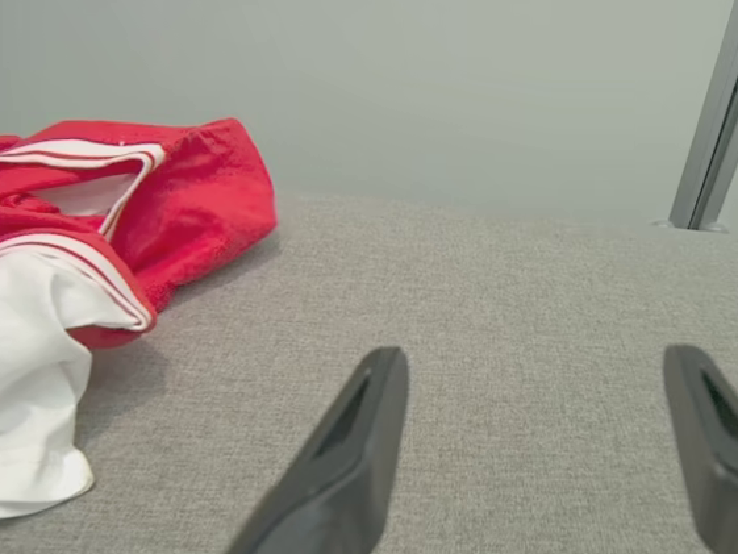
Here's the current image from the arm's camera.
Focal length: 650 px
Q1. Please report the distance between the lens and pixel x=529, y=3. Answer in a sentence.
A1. The z-distance from the camera to pixel x=529, y=3 is 637 mm.

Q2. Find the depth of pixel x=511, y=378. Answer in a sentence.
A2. Pixel x=511, y=378 sits 273 mm from the camera.

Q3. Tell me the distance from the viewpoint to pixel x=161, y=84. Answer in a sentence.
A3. Seen from the camera, pixel x=161, y=84 lies at a depth of 735 mm.

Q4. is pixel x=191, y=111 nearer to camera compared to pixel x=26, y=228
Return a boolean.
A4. False

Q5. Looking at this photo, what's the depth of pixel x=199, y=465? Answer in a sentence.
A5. The picture puts pixel x=199, y=465 at a depth of 241 mm.

